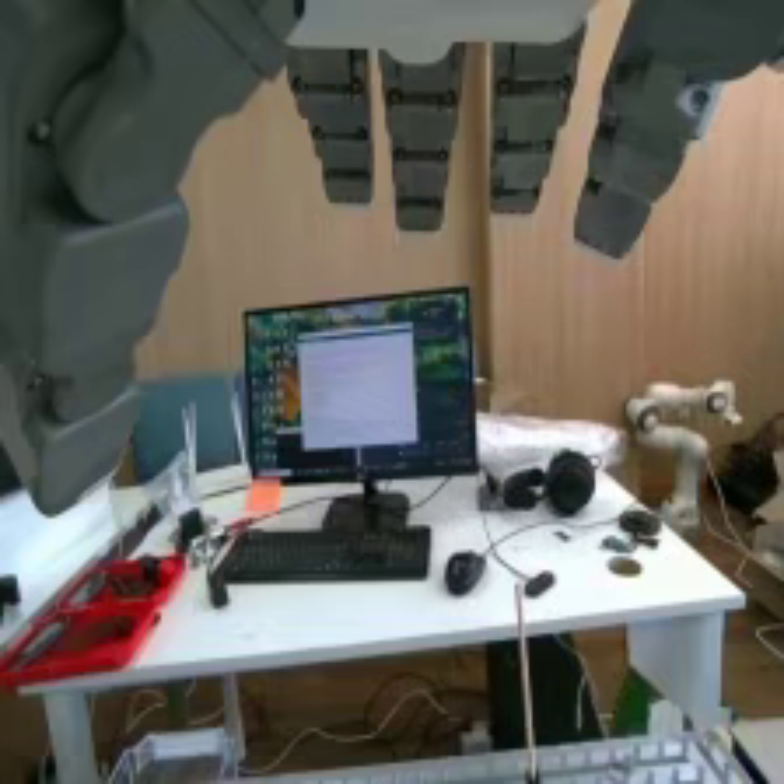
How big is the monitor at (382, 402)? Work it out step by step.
Physical size ≈ 53.2 cm
Edges: (251, 408), (475, 398)
Size in pixels = √((475 - 251)² + (408 - 398)²) = 224 px
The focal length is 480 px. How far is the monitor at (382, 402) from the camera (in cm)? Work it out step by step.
Distance from the camera = focal length × physical size / size in pixels = 480 × 53.2 / 224 = 114.0 cm
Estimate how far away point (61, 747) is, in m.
0.779
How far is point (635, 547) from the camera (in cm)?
93.6
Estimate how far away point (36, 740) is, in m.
1.639
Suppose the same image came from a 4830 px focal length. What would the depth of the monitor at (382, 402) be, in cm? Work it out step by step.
Distance from the camera = focal length × physical size / size in pixels = 4830 × 53.2 / 224 = 1147.1 cm
